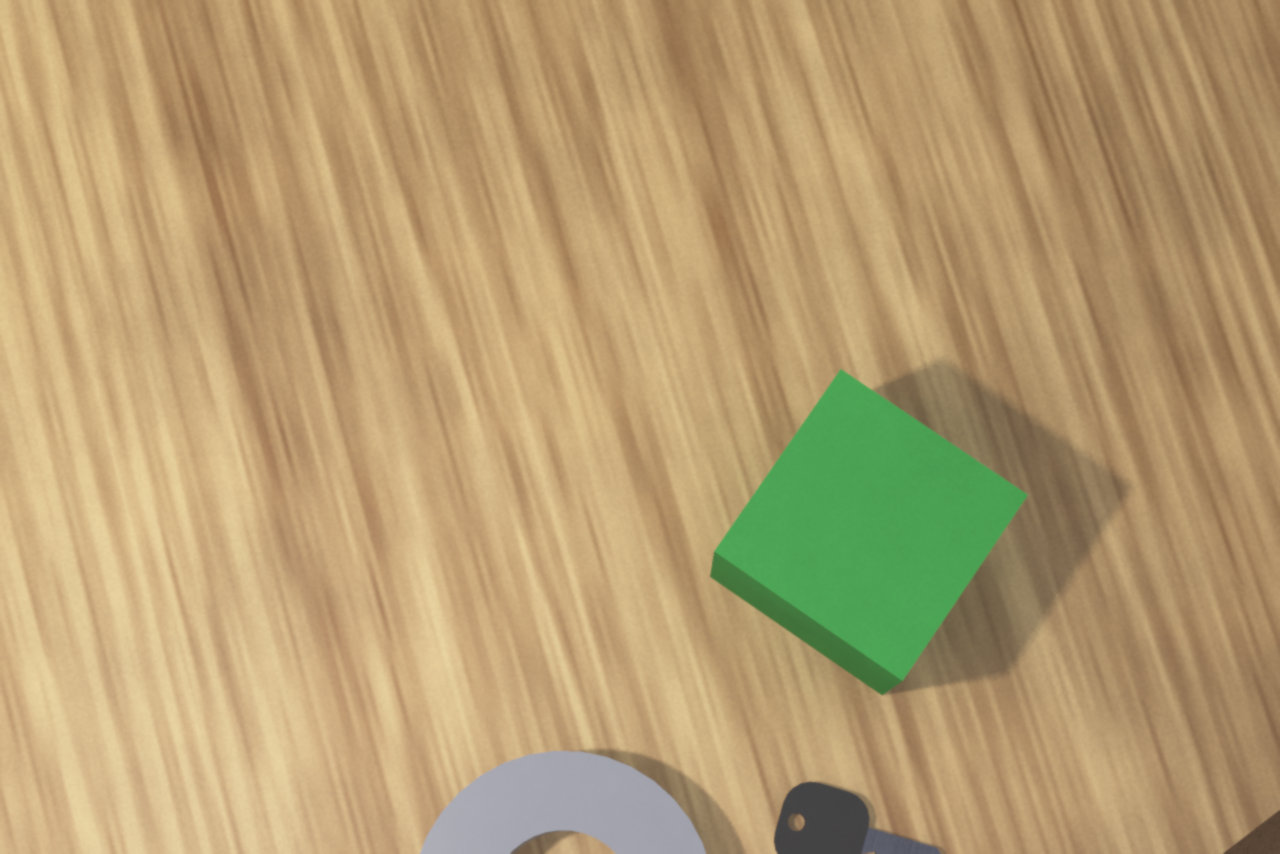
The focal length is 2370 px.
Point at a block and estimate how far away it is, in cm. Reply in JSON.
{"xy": [865, 533], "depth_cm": 50.1}
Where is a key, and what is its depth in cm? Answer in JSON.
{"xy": [835, 825], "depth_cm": 53.4}
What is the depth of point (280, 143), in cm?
56.7
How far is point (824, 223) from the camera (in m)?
0.562
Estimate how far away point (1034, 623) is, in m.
0.545
